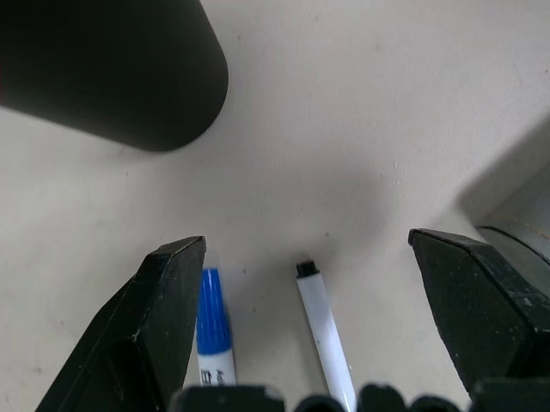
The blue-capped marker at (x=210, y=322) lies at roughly 13.5 cm from the camera.
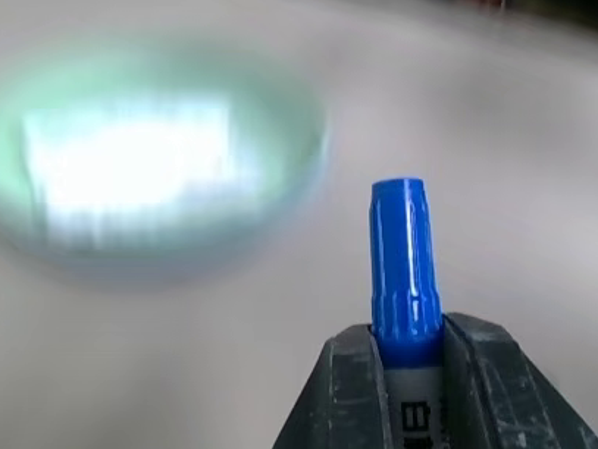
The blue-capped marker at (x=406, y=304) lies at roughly 9.3 cm from the camera.
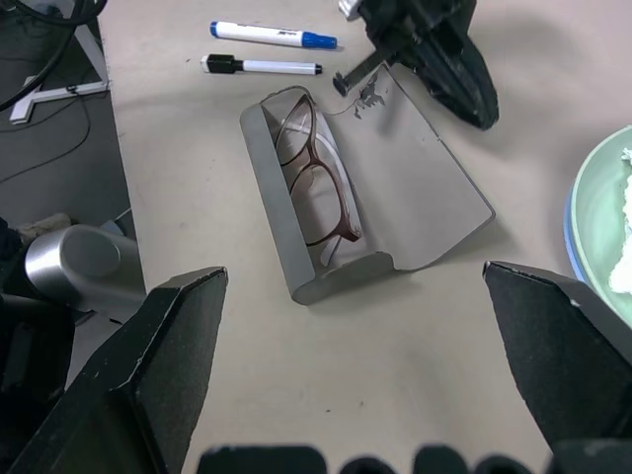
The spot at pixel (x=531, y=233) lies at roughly 23.6 cm from the camera.
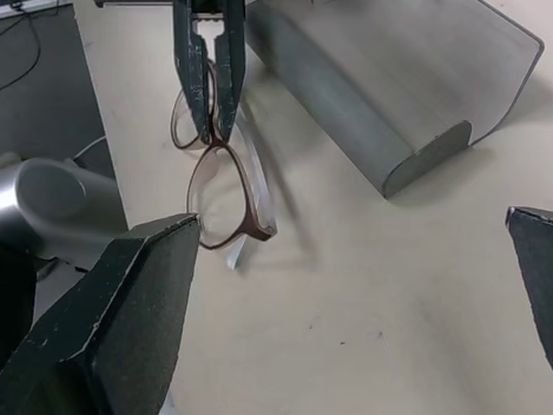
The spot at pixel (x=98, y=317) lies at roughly 6.5 cm from the camera.
